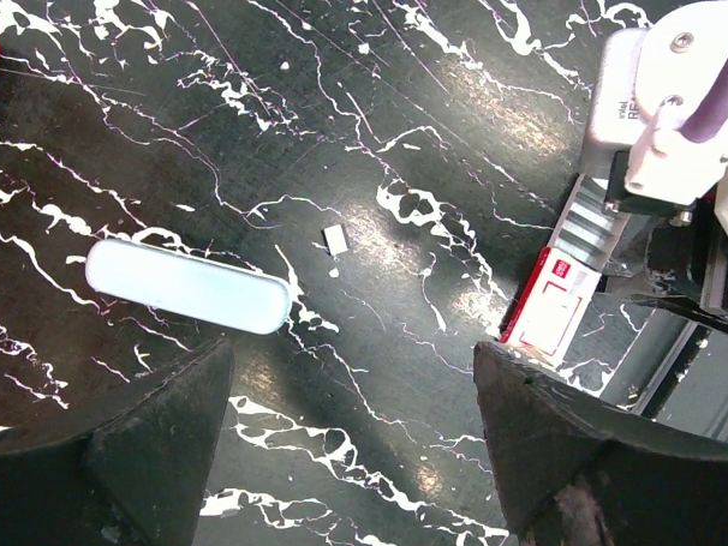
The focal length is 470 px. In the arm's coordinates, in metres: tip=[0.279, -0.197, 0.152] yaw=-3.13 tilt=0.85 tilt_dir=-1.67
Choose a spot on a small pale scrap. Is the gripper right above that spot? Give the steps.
Small pale scrap: pixel (334, 234)
Where the gripper would land: (324, 318)
Offset right in the image ≈ 0.006 m
Offset up in the image ≈ 0.052 m
Image right, in the arm's axes = (cos(yaw), sin(yaw)) = (cos(-3.13), sin(-3.13)) = (-1.000, -0.012)
Image up, in the arm's axes = (-sin(yaw), cos(yaw)) = (0.012, -1.000)
Move = offset right · image right + offset up · image up = 0.006 · (-1.000, -0.012) + 0.052 · (0.012, -1.000) = (-0.005, -0.052) m
New position = tip + move = (0.279, -0.197) + (-0.005, -0.052) = (0.274, -0.249) m
Distance to move = √((-0.005)² + (-0.052)²) = 0.052 m
Lined up (within 0.02 m)? 0.052 ≥ 0.02, so no
